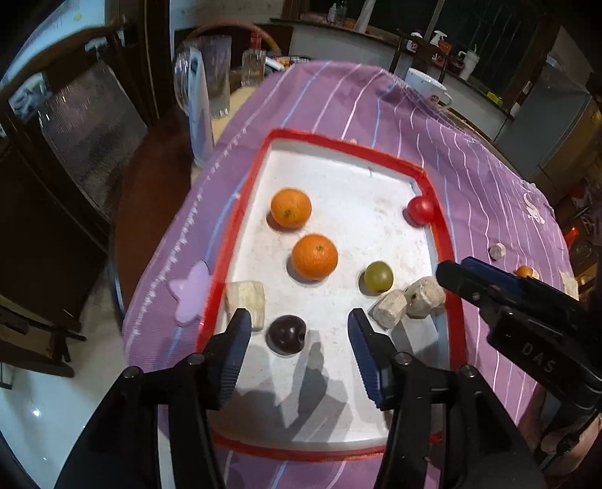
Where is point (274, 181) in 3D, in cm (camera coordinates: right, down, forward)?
(-2.6, -7.5, 23.3)

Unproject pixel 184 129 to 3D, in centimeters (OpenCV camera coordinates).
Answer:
(-19.4, -20.8, 31.3)

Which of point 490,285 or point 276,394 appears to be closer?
point 490,285

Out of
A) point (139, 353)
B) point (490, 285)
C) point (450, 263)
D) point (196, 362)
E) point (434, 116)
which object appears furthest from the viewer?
point (434, 116)

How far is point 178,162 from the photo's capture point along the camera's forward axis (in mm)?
273

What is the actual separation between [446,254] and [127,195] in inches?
15.19

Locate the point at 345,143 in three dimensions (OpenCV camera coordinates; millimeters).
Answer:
(54, -130, 247)

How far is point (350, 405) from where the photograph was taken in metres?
0.143

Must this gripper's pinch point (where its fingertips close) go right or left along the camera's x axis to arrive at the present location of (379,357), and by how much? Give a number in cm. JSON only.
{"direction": "right", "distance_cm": 3.1}

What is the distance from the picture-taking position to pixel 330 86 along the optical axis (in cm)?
30.8

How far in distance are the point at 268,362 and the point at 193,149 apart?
0.259 meters

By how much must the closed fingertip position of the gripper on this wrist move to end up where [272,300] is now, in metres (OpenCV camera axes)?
(-0.020, 0.002, 0.044)

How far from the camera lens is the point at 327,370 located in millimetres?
155

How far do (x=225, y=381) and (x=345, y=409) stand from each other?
116mm

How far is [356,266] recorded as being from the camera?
0.201 m

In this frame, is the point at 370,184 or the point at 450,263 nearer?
the point at 450,263

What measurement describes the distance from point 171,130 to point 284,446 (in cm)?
44.5

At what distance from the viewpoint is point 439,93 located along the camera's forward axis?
0.355 m

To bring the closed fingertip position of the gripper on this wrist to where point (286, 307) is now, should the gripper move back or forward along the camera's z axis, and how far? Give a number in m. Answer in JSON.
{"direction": "forward", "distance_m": 0.043}

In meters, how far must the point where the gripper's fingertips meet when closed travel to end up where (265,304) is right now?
0.049

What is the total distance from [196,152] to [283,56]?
48.9 cm

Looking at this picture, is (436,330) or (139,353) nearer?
(139,353)

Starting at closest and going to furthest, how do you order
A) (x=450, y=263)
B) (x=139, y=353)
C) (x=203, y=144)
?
(x=450, y=263), (x=139, y=353), (x=203, y=144)

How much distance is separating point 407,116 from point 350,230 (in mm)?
380

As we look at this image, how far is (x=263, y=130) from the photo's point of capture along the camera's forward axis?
10.57 inches

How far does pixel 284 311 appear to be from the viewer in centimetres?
17.2

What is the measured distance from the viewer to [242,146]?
9.93 inches
